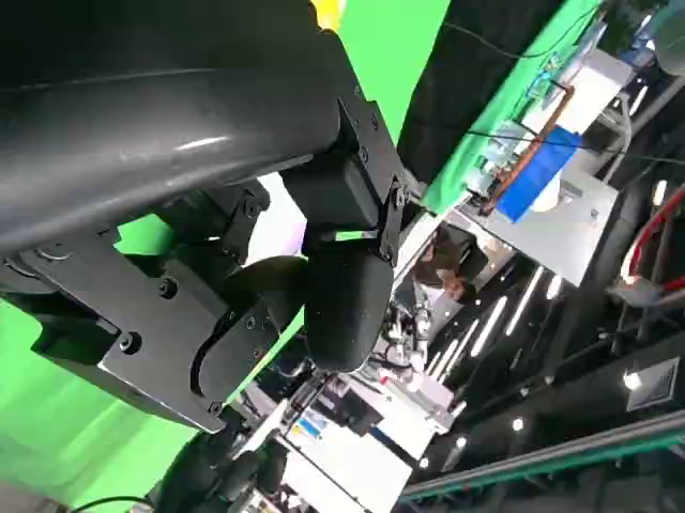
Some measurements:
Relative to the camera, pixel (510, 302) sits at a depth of 595 cm.
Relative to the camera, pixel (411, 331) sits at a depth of 270 cm.
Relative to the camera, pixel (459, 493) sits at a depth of 414 cm.
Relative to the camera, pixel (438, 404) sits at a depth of 283 cm.
